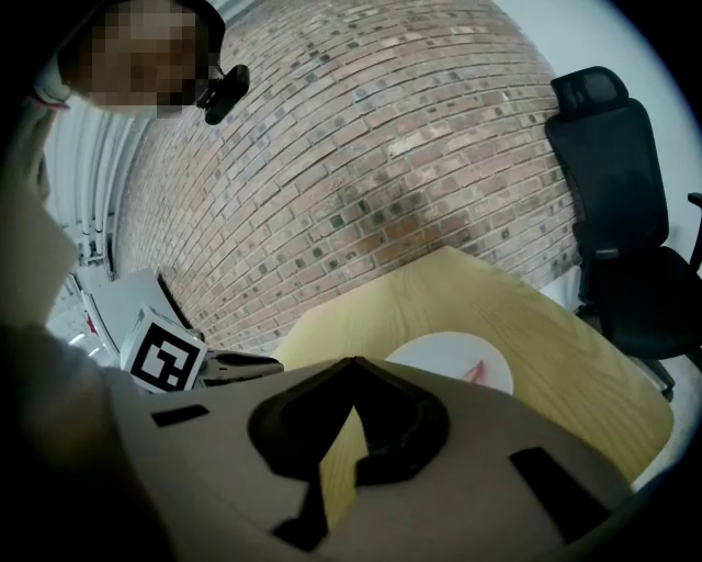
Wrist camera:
| depth reading for the spot at pixel (385, 163) (centimetres) | 46.4 |
| depth reading for the spot at pixel (247, 201) (centimetres) | 56.2 |
| depth reading for the spot at pixel (414, 167) (centimetres) | 45.6 |
| depth reading for the spot at pixel (384, 367) (centimetres) | 9.0 |
